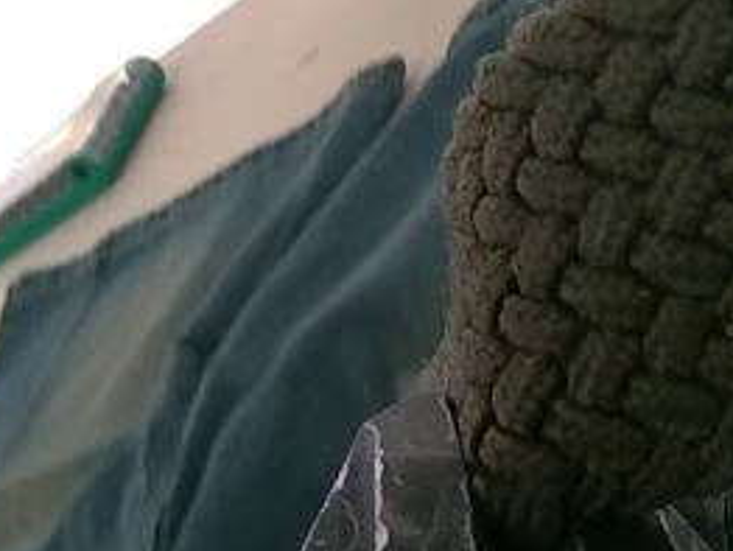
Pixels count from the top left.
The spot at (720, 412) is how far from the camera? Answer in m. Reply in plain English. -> Roughly 0.07 meters.
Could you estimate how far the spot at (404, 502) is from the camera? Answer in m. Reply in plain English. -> That's 0.07 meters.
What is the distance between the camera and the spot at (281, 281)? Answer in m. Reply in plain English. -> 0.33 meters or so.
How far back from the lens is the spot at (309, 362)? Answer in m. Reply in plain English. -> 0.29 meters.
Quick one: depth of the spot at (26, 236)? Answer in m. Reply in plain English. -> The camera is 0.69 meters from the spot at (26, 236).
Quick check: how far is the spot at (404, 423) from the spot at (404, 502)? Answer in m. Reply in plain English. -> They're about 0.01 meters apart.
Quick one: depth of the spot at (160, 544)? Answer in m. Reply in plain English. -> Around 0.30 meters.
